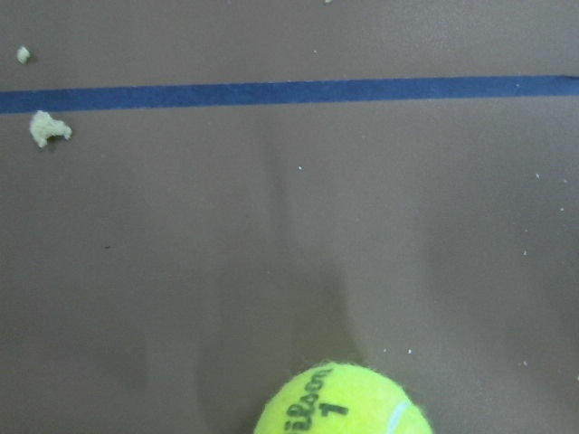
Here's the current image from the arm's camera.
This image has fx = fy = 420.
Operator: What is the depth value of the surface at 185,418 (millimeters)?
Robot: 185 mm.
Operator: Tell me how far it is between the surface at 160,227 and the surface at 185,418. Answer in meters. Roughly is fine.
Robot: 0.08 m.
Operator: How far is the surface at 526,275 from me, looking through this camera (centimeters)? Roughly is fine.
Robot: 20 cm.
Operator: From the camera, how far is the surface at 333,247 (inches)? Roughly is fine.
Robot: 7 in.
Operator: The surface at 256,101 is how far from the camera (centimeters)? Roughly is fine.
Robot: 19 cm.
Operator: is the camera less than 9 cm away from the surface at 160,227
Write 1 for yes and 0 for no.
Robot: 0
